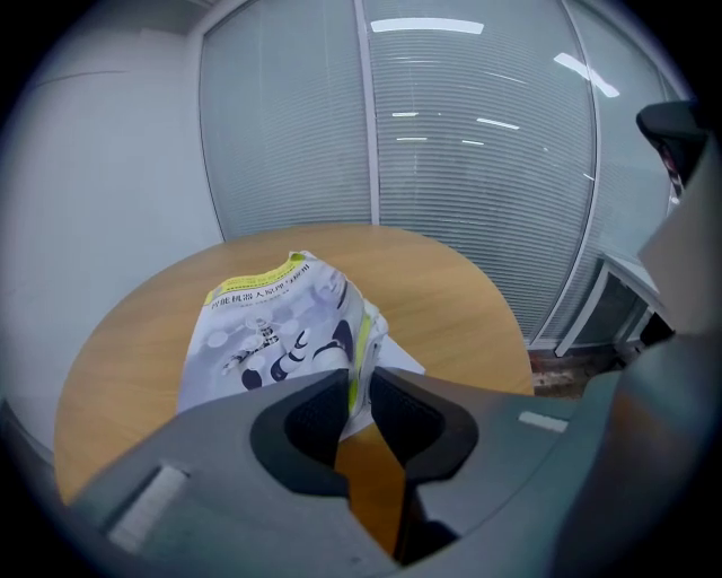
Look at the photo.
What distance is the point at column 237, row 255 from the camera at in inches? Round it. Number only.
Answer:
16
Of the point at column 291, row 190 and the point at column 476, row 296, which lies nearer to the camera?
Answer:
point at column 476, row 296
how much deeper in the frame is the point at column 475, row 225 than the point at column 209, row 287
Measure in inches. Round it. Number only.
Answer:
14
